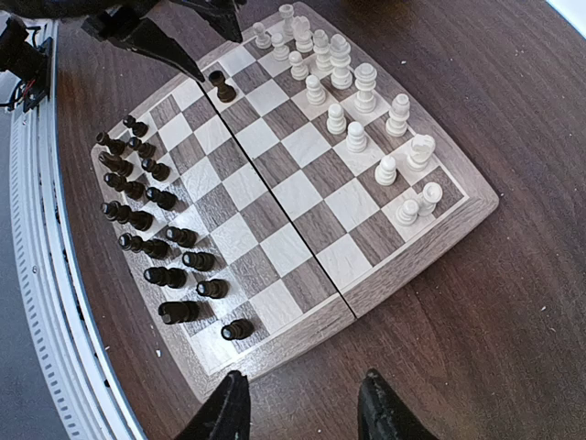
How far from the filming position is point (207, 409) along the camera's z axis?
0.07m

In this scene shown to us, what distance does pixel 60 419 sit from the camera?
246 millimetres

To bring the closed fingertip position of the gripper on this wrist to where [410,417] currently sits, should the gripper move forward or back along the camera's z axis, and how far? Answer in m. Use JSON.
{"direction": "back", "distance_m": 0.030}

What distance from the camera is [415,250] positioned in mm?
209

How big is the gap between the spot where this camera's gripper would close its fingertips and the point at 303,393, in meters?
0.16

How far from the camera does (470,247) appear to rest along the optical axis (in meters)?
0.23

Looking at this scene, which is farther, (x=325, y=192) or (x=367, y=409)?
(x=325, y=192)

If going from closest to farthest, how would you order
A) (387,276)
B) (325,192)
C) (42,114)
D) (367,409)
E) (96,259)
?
(367,409) < (387,276) < (325,192) < (96,259) < (42,114)

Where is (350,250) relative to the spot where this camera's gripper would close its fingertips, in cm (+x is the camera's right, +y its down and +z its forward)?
(3.5, -3.1, 12.5)

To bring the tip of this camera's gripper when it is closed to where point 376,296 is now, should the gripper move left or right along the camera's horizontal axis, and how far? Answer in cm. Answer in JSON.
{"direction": "right", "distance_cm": 5.3}

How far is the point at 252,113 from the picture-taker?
258 millimetres

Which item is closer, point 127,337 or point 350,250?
point 350,250

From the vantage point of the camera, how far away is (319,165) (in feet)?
0.77

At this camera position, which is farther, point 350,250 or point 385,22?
point 385,22

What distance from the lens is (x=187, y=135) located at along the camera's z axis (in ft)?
0.87

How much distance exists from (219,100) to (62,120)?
0.946 ft

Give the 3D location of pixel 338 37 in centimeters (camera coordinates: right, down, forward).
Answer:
(2.9, -13.1, 19.9)

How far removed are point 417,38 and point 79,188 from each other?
16.70 inches

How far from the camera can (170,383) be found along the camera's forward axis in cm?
24.1

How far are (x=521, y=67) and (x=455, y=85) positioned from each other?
9.7 centimetres

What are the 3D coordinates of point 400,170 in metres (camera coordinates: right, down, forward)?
(0.077, -0.035, 0.224)

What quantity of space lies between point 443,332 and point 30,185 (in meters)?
0.53

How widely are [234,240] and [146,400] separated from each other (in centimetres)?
18.7

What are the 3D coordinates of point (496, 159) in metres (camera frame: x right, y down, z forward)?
(0.179, -0.053, 0.237)

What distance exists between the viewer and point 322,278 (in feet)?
0.71

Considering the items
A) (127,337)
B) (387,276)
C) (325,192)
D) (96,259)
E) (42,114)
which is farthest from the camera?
(42,114)

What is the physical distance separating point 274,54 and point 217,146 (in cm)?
10.3
